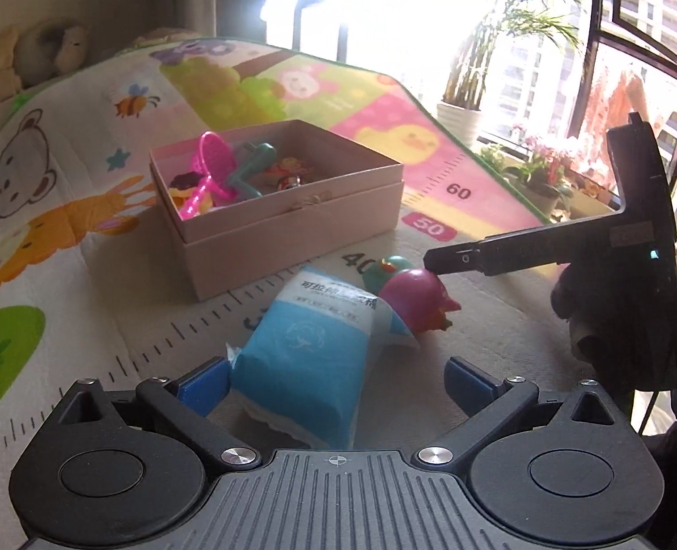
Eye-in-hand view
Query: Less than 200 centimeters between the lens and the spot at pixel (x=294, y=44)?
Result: no
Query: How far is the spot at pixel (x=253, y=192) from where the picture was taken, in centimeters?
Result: Estimated at 33.7 centimeters.
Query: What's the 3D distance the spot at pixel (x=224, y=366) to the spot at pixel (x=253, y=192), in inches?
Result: Best guess: 9.8 inches.
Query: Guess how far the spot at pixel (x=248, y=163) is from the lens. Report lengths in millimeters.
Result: The spot at pixel (x=248, y=163) sits about 351 millimeters away.
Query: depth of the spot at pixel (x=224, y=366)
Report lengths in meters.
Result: Approximately 0.125 meters.
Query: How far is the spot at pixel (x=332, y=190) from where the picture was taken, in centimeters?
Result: 25.2 centimeters, roughly.
